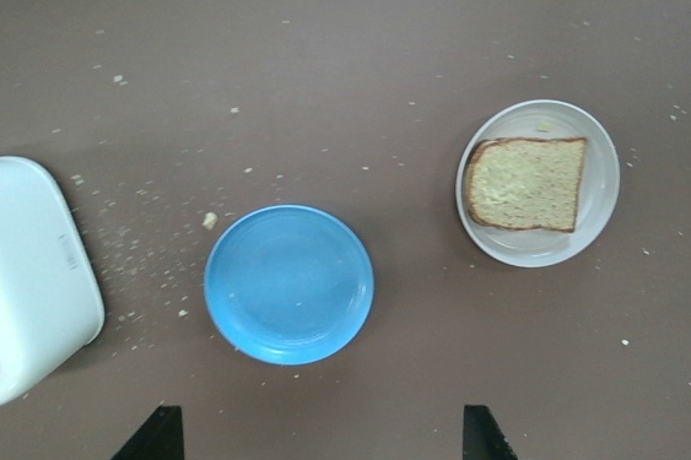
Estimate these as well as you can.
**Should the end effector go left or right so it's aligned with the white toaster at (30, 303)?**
Left.

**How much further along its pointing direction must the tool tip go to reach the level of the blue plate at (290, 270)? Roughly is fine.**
414 mm.

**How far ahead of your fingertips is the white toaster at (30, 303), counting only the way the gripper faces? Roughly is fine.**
273 mm.

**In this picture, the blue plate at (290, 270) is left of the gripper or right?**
Left.

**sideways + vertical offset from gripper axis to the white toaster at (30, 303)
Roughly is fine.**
Left: 293 mm, down: 25 mm.

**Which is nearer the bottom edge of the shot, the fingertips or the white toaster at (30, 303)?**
The fingertips.

